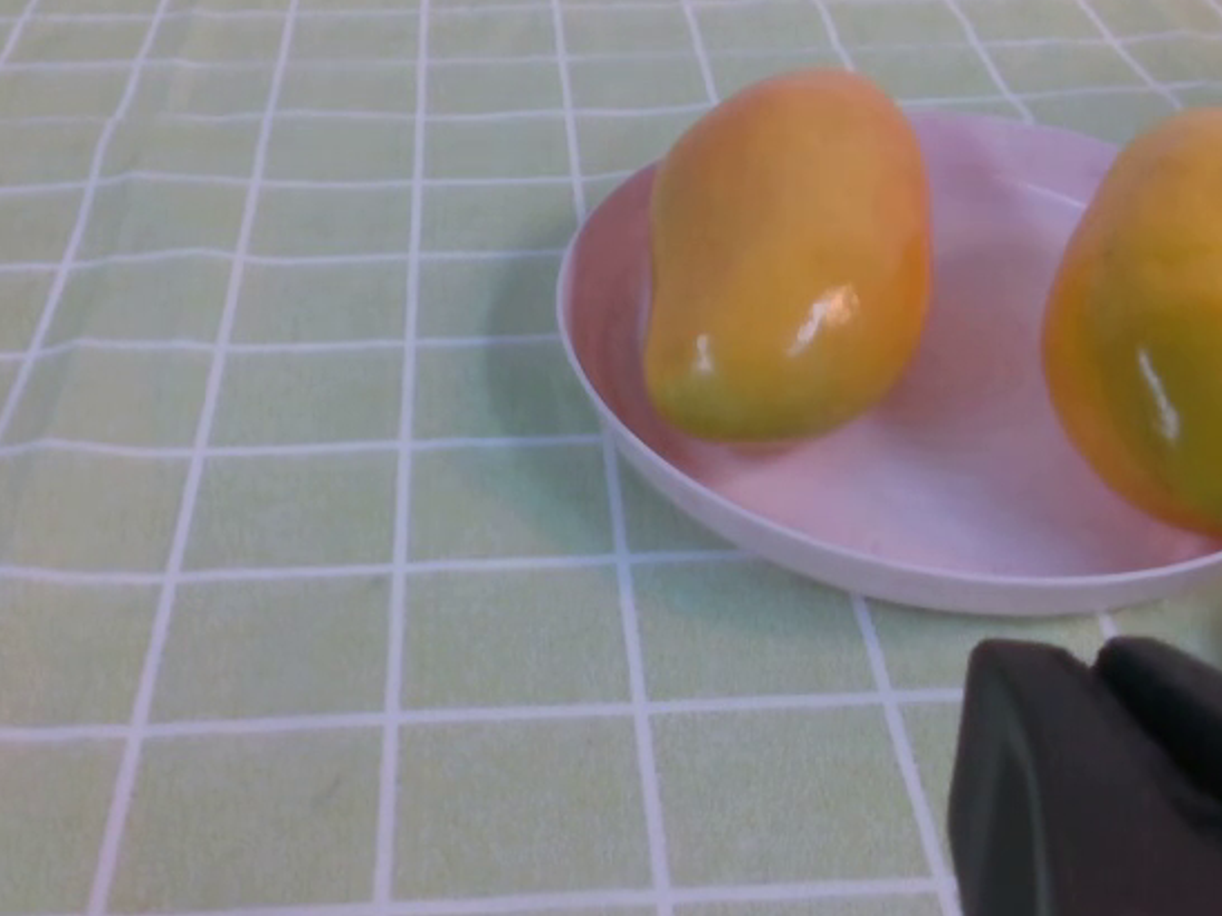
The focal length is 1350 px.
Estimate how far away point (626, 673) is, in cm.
26.6
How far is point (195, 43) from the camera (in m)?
0.48
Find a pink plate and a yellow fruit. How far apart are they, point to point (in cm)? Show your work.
Pink plate: at (952, 499), depth ≈ 29.7 cm
Yellow fruit: at (789, 213), depth ≈ 28.4 cm
Difference across the image ≈ 7.2 cm
Depth difference = 29.7 - 28.4 = 1.3 cm
Total distance = √(difference across the image² + depth difference²) = √(7.2² + 1.3²) = 7.3 cm
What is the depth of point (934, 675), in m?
0.26
